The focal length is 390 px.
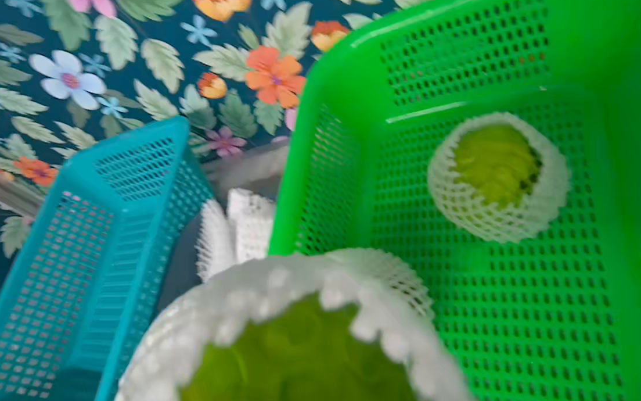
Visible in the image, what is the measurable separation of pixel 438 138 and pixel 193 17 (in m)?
0.28

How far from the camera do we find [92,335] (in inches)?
19.29

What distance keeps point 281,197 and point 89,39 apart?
0.31m

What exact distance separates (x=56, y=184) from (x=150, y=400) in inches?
22.39

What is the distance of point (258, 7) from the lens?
39.8 centimetres

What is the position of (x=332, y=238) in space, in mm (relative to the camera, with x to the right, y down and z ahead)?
(10, 33, 360)

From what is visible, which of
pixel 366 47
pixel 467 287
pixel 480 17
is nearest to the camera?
pixel 467 287

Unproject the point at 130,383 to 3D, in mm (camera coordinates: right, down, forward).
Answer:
(-38, 34, 71)

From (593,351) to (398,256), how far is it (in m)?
0.15

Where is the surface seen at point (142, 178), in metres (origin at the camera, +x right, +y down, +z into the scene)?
(-0.254, -0.029, 0.528)

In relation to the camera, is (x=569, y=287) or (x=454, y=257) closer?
(x=569, y=287)

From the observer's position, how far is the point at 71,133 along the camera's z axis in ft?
1.81

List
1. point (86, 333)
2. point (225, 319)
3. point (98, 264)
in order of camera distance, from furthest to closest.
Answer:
1. point (98, 264)
2. point (86, 333)
3. point (225, 319)

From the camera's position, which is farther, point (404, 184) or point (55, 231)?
point (55, 231)

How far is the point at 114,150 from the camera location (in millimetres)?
502

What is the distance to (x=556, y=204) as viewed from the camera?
0.30 metres

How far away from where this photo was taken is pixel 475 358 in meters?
0.30

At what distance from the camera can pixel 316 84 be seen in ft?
1.25

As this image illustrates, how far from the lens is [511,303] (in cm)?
30.9

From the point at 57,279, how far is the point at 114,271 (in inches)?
2.96

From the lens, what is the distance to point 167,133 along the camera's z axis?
45.7 cm

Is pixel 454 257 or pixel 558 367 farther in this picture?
pixel 454 257

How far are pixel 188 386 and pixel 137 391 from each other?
0.036 ft
